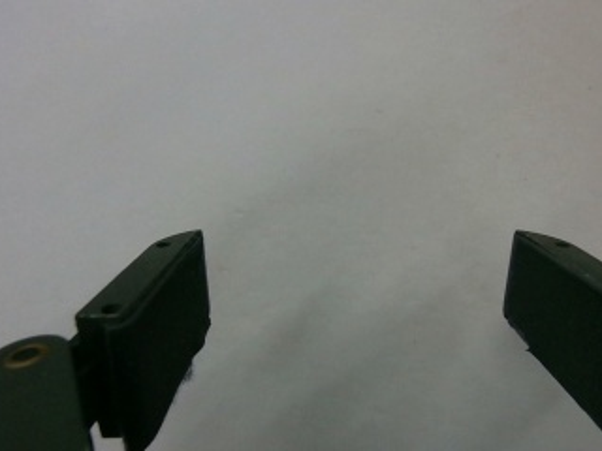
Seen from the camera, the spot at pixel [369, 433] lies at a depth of 11.1 cm.
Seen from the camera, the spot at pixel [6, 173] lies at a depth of 18.6 cm.
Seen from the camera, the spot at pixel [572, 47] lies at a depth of 15.6 cm.
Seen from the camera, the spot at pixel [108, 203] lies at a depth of 16.6 cm.
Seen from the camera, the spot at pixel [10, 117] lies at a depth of 20.3 cm.
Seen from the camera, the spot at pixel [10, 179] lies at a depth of 18.4 cm.
